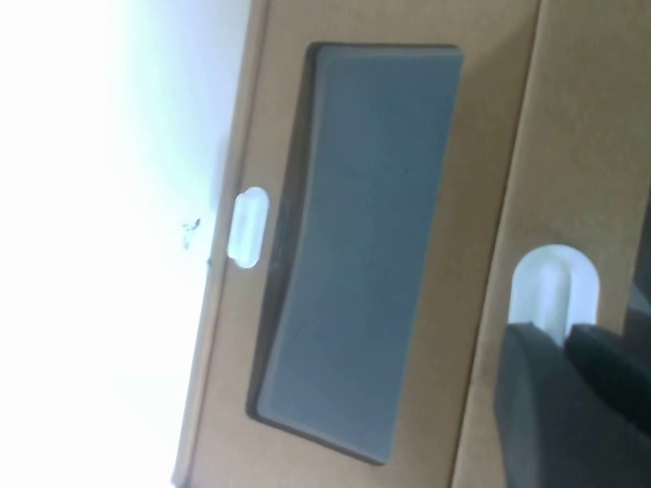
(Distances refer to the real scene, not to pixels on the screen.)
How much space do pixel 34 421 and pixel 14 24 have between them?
14.5cm

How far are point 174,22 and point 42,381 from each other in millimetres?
159

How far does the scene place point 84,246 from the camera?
247mm

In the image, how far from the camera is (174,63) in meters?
0.272

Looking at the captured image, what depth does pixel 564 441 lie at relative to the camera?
7.3cm

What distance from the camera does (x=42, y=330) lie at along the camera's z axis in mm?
236

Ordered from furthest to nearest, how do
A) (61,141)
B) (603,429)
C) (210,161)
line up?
(210,161) > (61,141) > (603,429)

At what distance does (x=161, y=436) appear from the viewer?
0.303 m

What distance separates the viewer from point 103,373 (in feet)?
0.871

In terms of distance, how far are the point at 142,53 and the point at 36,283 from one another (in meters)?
0.103

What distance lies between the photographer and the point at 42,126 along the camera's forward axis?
22.2 cm

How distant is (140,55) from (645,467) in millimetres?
242

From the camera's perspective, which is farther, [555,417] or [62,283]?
[62,283]

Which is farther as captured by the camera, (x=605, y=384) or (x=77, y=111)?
(x=77, y=111)

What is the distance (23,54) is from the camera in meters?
0.212

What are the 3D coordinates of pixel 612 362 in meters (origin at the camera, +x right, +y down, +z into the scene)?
(0.045, 0.017, 0.095)

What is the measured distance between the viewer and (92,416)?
10.40 inches

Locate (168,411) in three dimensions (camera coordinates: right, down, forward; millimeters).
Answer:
(-73, 79, 305)

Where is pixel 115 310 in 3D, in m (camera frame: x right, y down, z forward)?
(-0.087, 0.026, 0.265)

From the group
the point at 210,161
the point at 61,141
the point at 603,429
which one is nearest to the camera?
the point at 603,429

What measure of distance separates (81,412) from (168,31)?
0.545ft

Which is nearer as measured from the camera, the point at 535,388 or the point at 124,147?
the point at 535,388

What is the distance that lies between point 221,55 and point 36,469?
0.198 metres
